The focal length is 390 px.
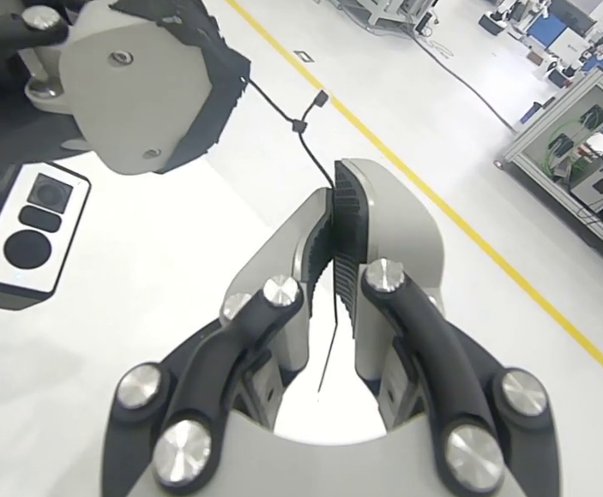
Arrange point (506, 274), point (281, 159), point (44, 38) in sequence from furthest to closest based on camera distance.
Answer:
point (506, 274) → point (281, 159) → point (44, 38)

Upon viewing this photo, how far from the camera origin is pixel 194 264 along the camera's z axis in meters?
0.412

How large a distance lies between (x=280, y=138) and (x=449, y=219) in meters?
1.015

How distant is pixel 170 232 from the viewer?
41.9 cm

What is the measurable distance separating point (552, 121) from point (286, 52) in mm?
1954

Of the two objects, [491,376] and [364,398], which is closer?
[491,376]

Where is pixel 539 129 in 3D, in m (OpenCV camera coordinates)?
(1.748, -0.877, 2.550)

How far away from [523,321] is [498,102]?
301.2 cm

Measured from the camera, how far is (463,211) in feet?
7.076

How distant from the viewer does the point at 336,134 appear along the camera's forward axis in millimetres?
1999

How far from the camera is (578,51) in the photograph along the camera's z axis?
4.625 m

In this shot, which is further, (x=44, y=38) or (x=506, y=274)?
(x=506, y=274)

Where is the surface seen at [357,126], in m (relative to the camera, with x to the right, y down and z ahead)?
(0.334, -0.736, 2.156)

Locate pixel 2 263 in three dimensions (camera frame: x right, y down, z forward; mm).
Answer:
(-128, 4, 179)

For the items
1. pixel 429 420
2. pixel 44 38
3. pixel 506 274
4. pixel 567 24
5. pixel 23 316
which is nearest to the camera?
pixel 429 420

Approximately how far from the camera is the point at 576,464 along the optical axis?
1.469 meters

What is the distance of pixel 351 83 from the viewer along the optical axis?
2.453 meters

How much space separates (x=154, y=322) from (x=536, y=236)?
262.9 cm

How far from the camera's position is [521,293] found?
1.937 metres

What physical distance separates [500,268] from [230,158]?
1487 millimetres

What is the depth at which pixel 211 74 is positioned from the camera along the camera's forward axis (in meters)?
0.113

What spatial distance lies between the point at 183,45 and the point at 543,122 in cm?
313.4

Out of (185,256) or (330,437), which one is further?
(185,256)
